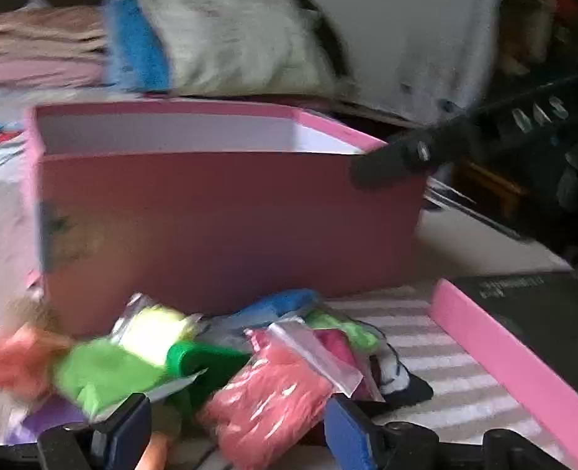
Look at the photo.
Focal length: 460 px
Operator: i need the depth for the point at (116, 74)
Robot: Its depth is about 1.156 m.
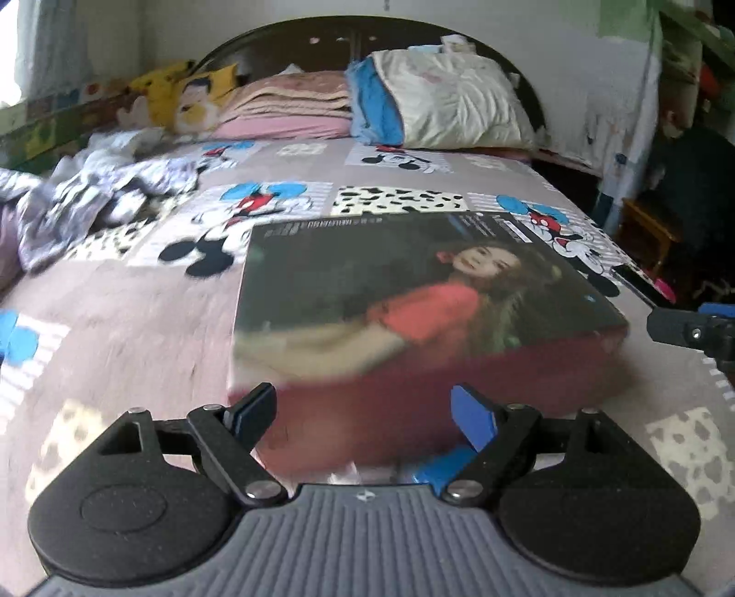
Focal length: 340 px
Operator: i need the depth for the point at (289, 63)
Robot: Its depth is about 1.308 m.
